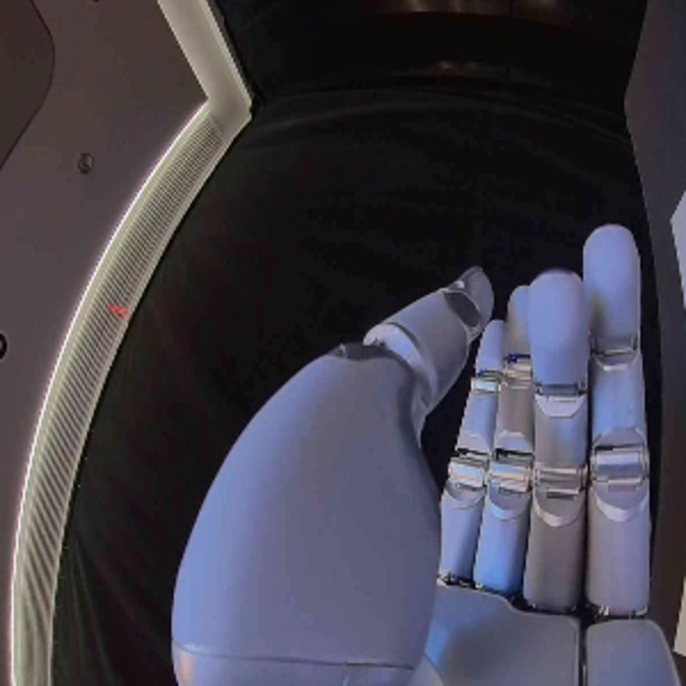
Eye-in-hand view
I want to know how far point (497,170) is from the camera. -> 837 mm from the camera.
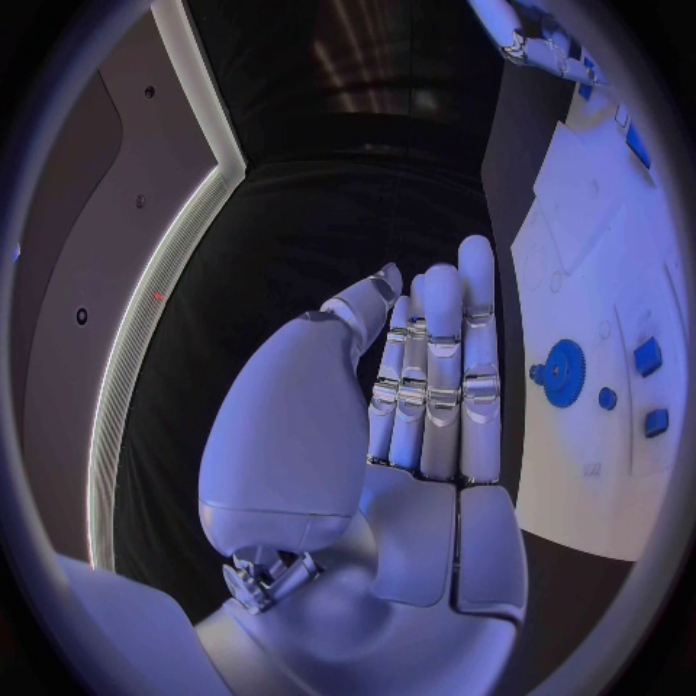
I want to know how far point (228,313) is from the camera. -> 879 mm from the camera.
